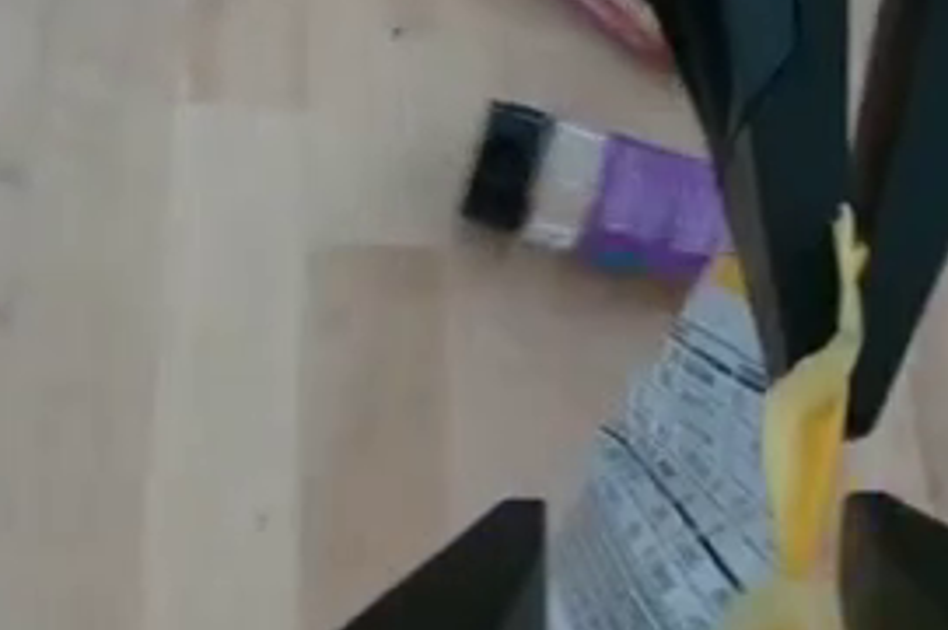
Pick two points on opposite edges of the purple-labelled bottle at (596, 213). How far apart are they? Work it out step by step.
Physical size ≈ 4.4 cm
Opposite edges: (583, 258), (619, 137)
Apparent size = √((619 - 583)² + (258 - 137)²) = 126 px
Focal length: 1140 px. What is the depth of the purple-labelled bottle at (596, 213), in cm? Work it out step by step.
Depth = focal length × physical size / apparent size = 1140 × 4.4 / 126 = 39.8 cm
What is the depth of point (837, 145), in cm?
12.4
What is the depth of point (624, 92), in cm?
46.3
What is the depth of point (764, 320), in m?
0.13
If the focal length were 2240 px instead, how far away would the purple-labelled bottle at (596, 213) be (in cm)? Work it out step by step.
Depth = focal length × physical size / apparent size = 2240 × 4.4 / 126 = 78.2 cm
